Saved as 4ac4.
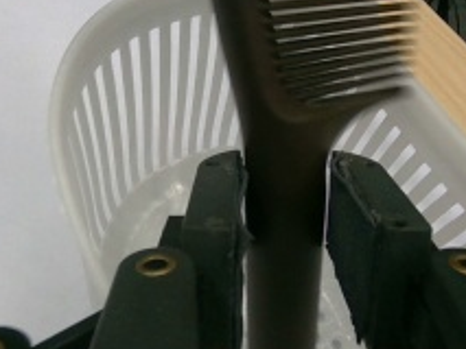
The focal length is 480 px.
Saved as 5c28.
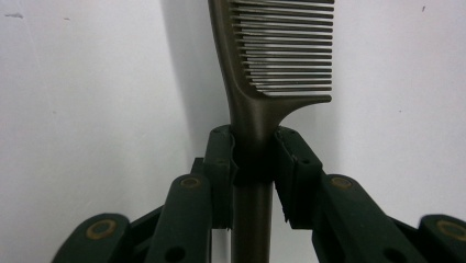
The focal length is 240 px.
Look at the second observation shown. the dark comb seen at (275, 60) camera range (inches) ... 3.5
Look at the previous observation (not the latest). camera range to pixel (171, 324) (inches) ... 2.3
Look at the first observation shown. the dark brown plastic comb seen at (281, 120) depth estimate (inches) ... 3.4
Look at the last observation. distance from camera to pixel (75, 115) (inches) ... 4.4
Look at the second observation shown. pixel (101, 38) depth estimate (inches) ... 4.3
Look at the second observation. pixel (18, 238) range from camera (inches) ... 4.6
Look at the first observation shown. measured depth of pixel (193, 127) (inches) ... 6.9
